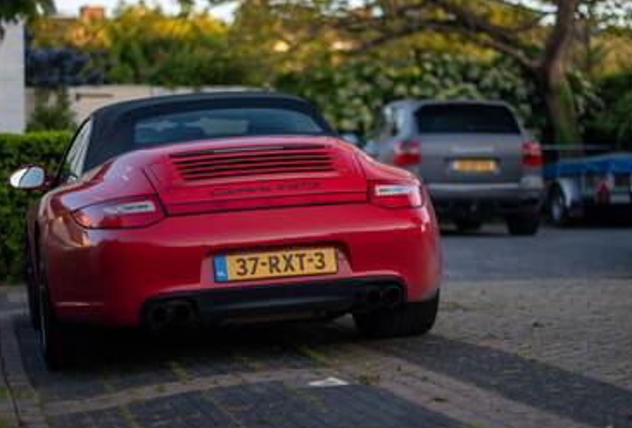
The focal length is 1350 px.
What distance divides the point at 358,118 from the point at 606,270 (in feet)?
45.7

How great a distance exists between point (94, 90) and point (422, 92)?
6702 millimetres

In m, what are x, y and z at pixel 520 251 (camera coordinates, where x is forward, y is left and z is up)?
(16.38, -2.48, -0.45)

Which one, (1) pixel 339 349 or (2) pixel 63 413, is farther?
(1) pixel 339 349

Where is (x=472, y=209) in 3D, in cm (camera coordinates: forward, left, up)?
(1936, -224, 6)

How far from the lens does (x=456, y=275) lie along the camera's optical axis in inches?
517

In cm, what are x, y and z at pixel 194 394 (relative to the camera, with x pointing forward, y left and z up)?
(642, 58, -86)

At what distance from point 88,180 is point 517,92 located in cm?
2184

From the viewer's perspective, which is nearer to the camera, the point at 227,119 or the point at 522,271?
the point at 227,119

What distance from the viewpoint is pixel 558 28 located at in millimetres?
24898

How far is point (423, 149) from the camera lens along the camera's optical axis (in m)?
19.4

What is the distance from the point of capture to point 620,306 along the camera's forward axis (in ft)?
31.2

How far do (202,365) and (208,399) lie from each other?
1.09m

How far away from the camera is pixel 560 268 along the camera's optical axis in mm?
13778

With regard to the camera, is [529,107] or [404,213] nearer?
[404,213]

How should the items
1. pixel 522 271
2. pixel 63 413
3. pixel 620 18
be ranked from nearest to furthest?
pixel 63 413, pixel 522 271, pixel 620 18

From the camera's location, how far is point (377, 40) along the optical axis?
25769 mm

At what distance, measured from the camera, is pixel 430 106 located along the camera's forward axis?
19908mm

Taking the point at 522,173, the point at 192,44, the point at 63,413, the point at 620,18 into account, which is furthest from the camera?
the point at 192,44

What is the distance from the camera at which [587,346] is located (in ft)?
24.8

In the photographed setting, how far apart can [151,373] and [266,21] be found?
1840 centimetres

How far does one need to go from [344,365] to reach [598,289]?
14.4ft

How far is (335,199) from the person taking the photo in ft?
23.4
